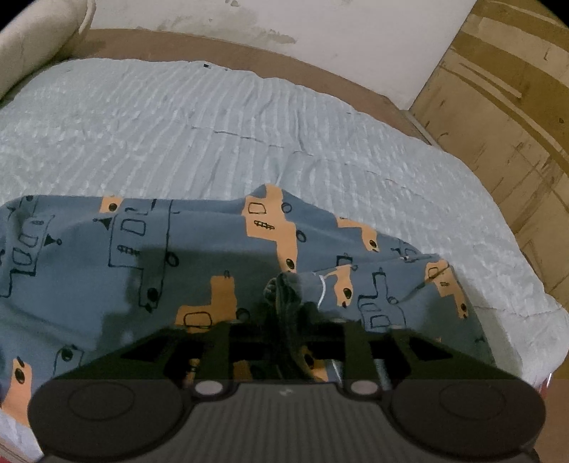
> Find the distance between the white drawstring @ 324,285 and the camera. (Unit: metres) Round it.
The depth is 0.18 metres.
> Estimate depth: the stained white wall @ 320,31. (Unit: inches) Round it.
40 inches, roughly.
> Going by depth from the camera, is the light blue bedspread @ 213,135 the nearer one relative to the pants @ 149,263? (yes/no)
No
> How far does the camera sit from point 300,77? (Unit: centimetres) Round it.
I'd say 88 centimetres.
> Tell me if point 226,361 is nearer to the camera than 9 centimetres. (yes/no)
Yes
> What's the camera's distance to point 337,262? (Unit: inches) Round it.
Looks like 8 inches.
